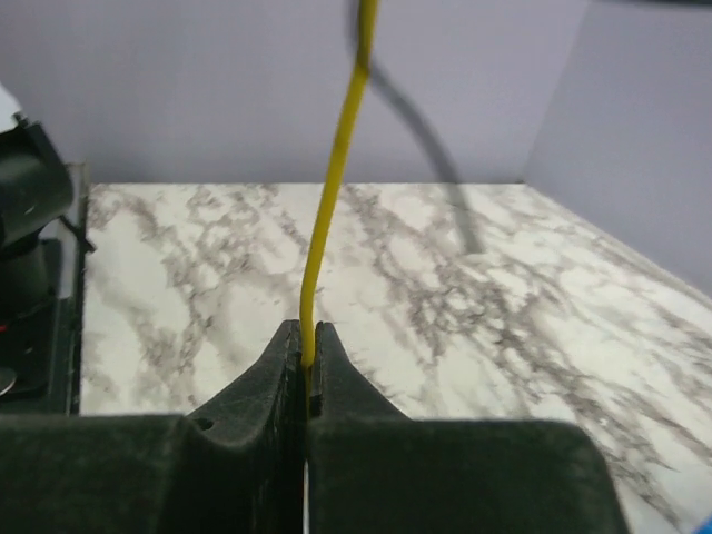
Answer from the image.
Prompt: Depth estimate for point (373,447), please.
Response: 3.2 cm.

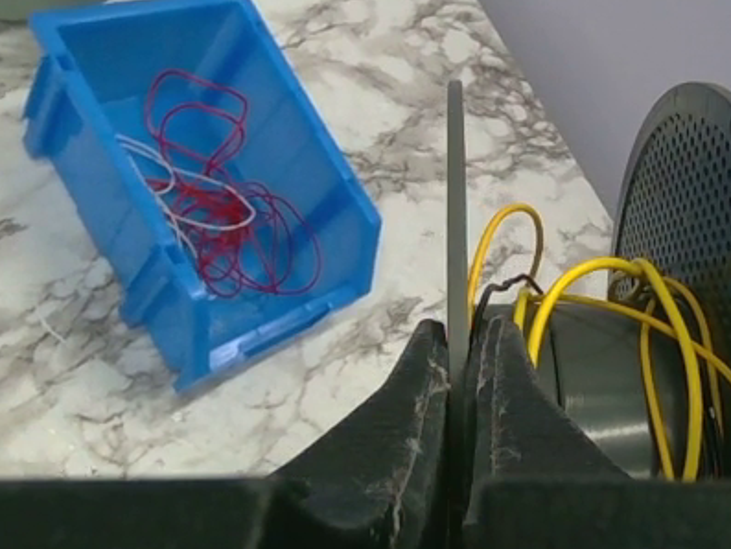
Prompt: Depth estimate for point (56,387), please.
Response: 55.1 cm.

